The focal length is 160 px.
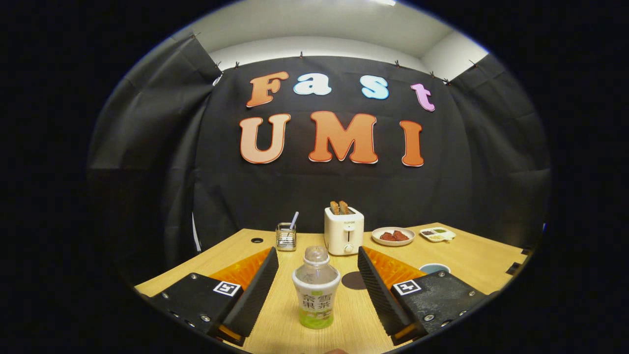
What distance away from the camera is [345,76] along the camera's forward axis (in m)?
0.80

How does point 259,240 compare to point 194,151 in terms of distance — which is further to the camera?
point 194,151

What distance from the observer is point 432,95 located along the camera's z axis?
808 millimetres

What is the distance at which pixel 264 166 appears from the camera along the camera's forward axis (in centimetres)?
77.1

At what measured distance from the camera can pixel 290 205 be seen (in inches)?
30.21

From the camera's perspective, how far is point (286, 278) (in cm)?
32.3

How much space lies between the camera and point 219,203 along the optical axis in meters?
0.77

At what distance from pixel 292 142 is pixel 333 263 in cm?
63.2

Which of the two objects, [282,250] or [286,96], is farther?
[286,96]

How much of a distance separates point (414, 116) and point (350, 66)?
58.7cm

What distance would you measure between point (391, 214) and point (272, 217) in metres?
0.61

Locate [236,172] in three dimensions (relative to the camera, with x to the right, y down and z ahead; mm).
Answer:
(-436, -66, 779)

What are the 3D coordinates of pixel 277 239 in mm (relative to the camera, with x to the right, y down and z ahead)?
(-142, 227, 520)

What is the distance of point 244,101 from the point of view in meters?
0.79

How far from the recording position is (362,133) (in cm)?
75.9

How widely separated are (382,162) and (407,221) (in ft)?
1.30

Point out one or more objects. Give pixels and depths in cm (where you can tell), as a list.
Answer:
- cup (435, 268)
- dark round coaster (354, 280): 31.5 cm
- upright juice bottle (316, 290)
- wooden table (471, 258)
